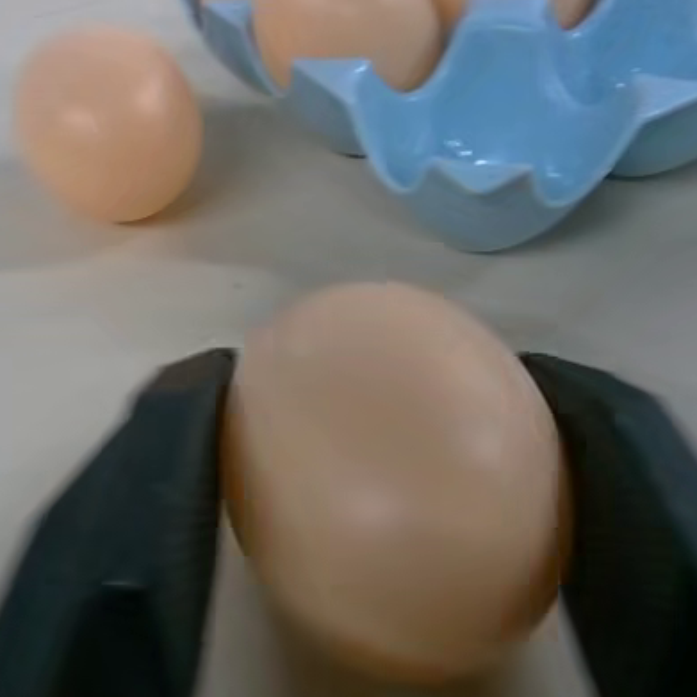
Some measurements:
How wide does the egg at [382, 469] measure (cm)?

3.7 cm

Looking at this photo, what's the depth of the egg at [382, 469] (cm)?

7.4 cm

